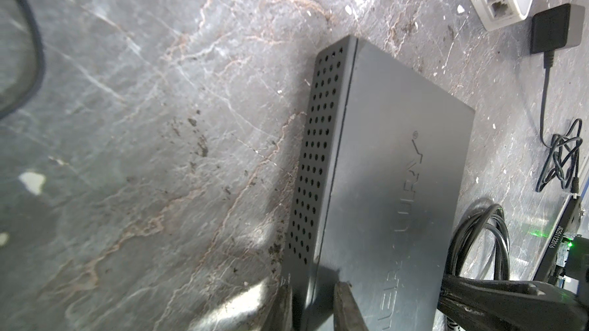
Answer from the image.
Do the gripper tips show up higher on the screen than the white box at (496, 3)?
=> No.
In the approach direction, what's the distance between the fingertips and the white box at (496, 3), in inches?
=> 5.1 inches.
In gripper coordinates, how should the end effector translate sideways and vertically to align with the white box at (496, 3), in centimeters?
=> Right: 13.2 centimeters / up: 11.9 centimeters.
